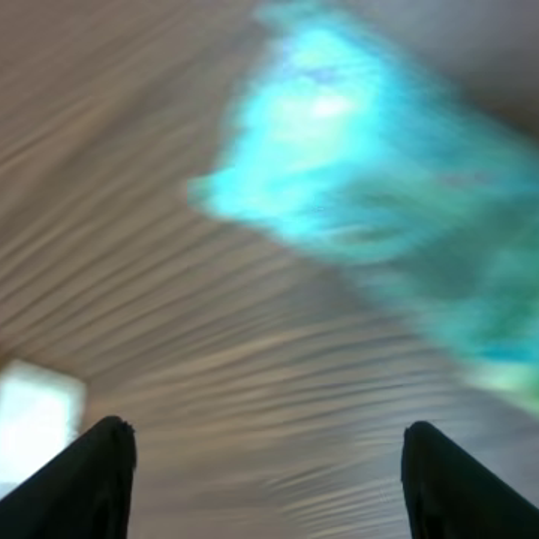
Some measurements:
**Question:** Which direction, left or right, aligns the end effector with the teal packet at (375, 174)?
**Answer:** Right.

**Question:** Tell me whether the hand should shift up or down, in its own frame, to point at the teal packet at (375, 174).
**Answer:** Up.

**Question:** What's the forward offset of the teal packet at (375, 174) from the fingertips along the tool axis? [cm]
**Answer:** Approximately 11 cm.

